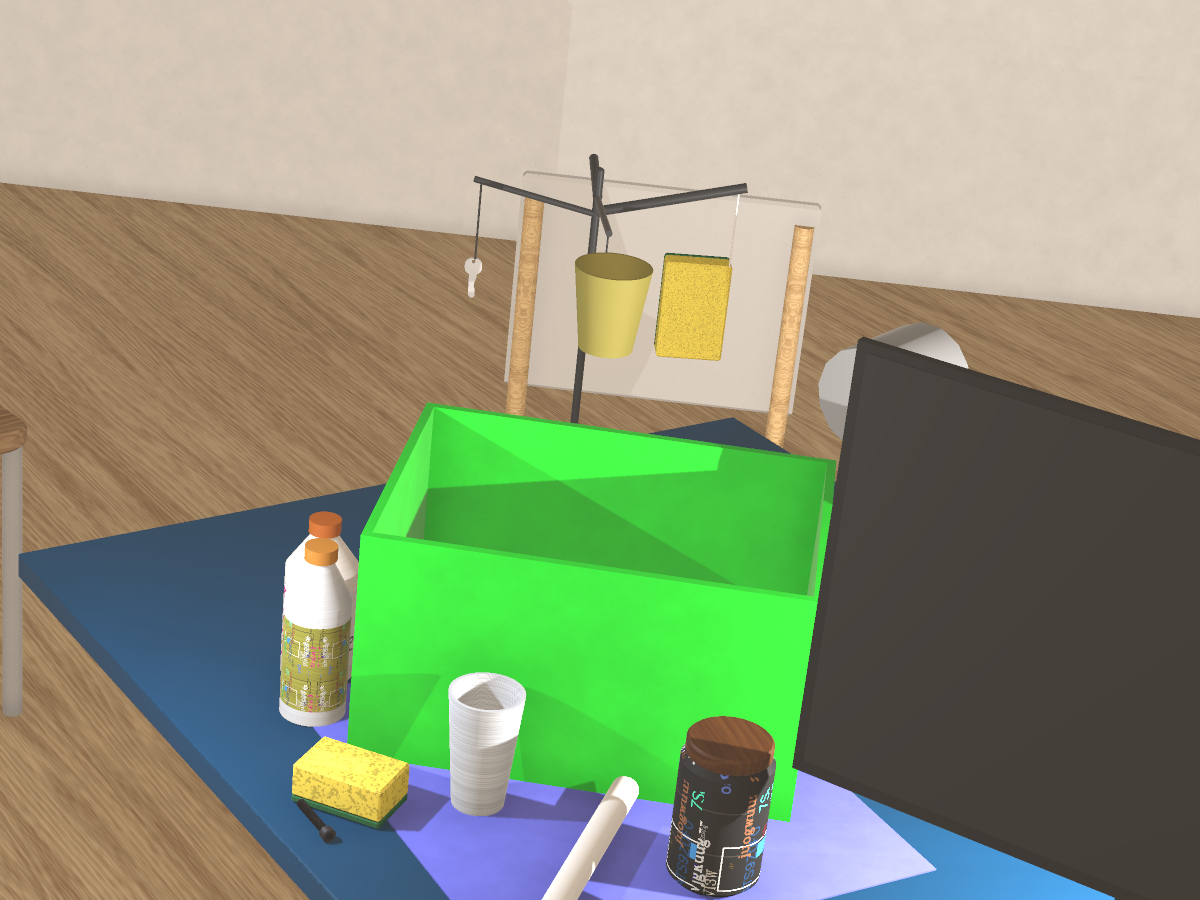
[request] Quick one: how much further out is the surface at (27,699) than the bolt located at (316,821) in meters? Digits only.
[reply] 1.54
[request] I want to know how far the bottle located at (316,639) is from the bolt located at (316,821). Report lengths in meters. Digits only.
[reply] 0.19
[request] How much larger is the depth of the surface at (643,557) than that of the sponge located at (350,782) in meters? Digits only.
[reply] 0.32
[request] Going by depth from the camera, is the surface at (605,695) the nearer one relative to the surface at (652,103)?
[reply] yes
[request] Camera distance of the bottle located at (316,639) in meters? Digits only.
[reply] 2.15
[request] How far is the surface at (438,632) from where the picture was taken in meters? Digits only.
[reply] 2.09
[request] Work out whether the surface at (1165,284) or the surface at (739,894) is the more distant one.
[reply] surface at (1165,284)
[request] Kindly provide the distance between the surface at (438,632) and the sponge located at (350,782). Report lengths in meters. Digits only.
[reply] 0.15
